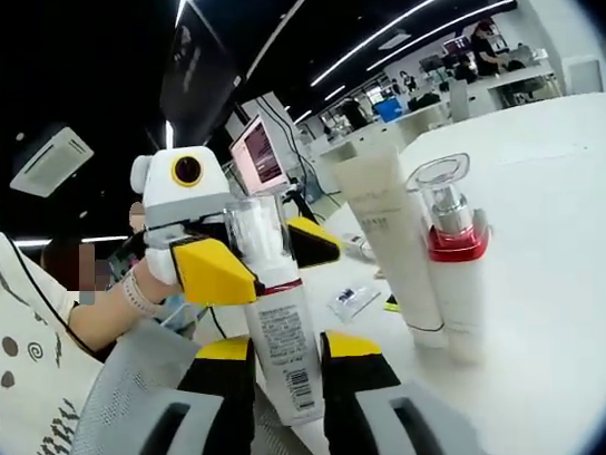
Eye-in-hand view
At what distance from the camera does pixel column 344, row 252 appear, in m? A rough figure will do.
Around 0.45 meters.
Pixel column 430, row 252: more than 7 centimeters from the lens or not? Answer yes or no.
Yes.
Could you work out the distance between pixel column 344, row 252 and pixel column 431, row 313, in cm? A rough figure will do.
Around 30 centimeters.
